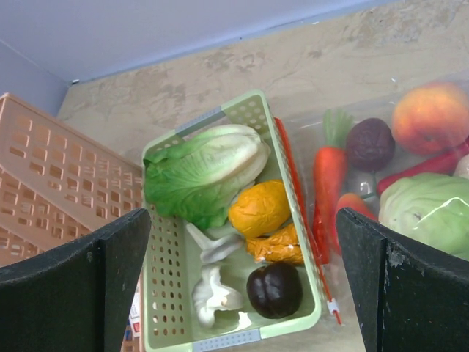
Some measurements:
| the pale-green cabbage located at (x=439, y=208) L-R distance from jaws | 0.161 metres right |
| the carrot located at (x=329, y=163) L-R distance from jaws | 0.102 metres right |
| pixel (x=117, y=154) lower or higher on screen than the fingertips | higher |
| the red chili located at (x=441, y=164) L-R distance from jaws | 0.207 metres right |
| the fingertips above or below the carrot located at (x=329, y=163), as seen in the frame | below |
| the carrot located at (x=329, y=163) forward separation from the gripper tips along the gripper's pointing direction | 0.172 metres |
